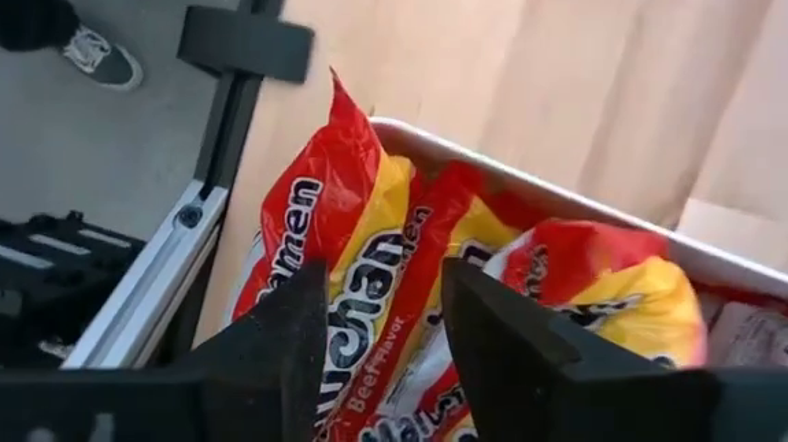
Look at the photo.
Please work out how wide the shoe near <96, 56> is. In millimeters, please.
The real-world width of the shoe near <96, 56> is close to 86 millimeters.
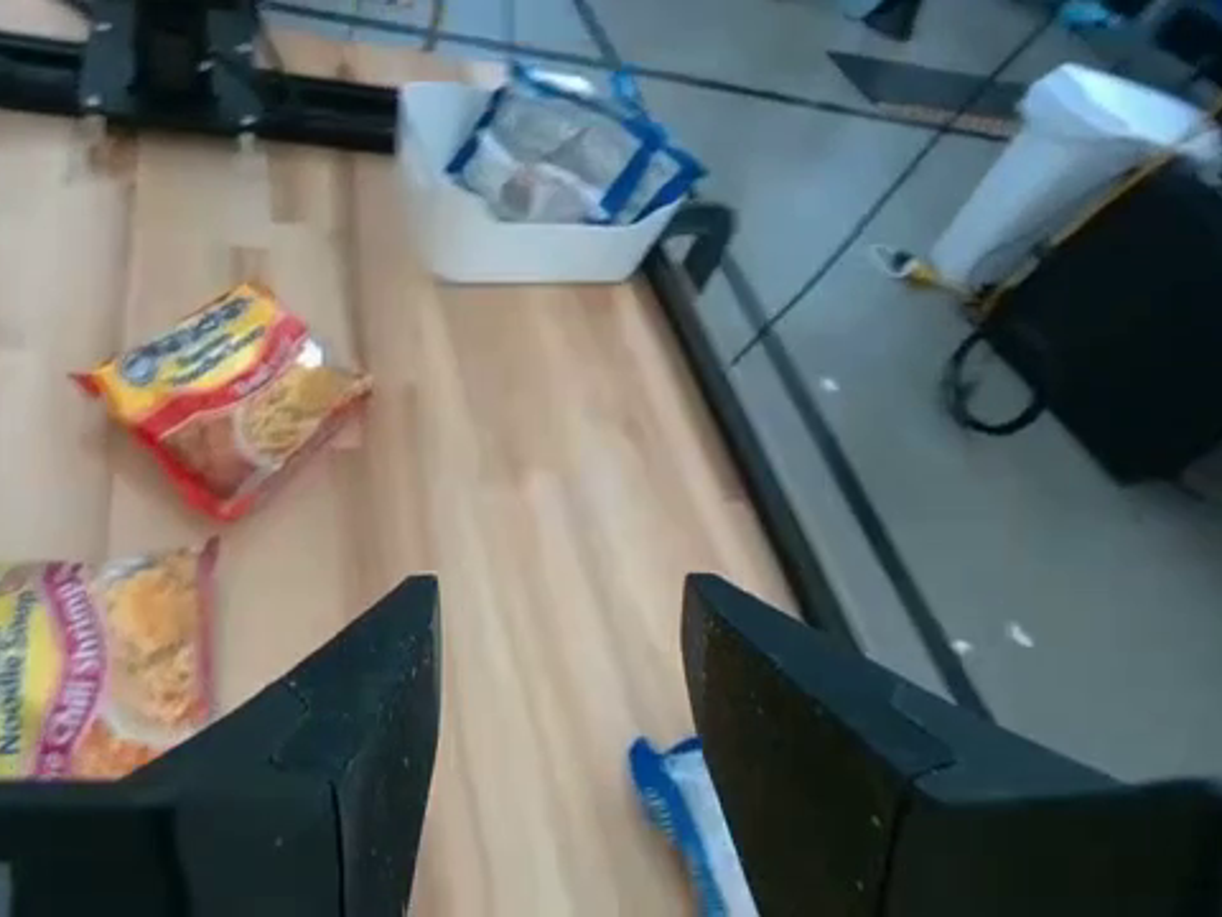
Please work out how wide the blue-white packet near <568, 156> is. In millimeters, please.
The real-world width of the blue-white packet near <568, 156> is close to 95 millimeters.
